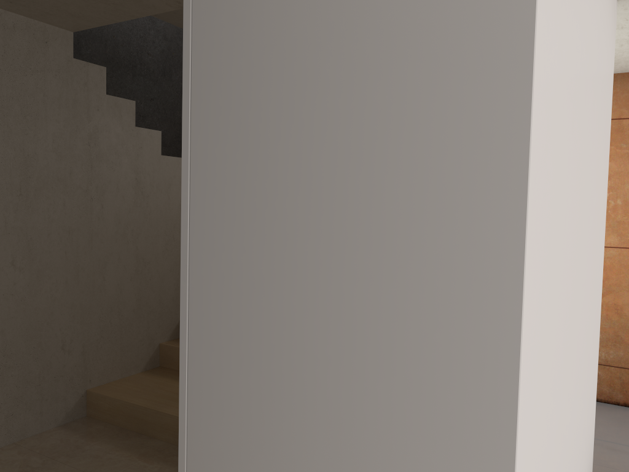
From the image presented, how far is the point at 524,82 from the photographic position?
695 millimetres

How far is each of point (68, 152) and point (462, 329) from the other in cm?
329

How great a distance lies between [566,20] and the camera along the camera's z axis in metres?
0.95

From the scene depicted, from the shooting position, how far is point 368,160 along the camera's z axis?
2.65ft

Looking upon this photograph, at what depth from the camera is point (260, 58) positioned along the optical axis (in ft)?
2.95

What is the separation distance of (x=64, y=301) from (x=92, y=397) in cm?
68

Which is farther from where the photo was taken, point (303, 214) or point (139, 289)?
point (139, 289)

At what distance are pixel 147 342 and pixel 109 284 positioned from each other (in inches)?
23.1

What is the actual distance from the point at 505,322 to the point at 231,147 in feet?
1.72

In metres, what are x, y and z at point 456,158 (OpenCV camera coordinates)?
(0.19, -0.11, 0.74)

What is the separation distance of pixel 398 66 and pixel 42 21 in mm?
3178

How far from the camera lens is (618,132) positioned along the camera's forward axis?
412 centimetres

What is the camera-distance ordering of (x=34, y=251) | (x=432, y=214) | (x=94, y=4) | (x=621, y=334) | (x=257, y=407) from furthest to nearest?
(x=621, y=334) → (x=34, y=251) → (x=94, y=4) → (x=257, y=407) → (x=432, y=214)

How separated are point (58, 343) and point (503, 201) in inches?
134

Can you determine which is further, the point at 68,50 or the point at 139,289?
the point at 139,289

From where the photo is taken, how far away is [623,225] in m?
4.12

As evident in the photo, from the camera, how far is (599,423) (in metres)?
3.82

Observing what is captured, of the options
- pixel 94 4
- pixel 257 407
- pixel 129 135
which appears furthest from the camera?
pixel 129 135

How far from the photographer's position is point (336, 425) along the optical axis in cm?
85

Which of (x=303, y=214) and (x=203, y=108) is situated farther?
(x=203, y=108)

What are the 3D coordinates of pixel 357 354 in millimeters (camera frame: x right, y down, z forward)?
(66, 181, 828)

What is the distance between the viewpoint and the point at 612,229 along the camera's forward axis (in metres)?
4.16

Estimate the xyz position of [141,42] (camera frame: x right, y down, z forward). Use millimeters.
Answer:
(-1560, -1742, 4913)
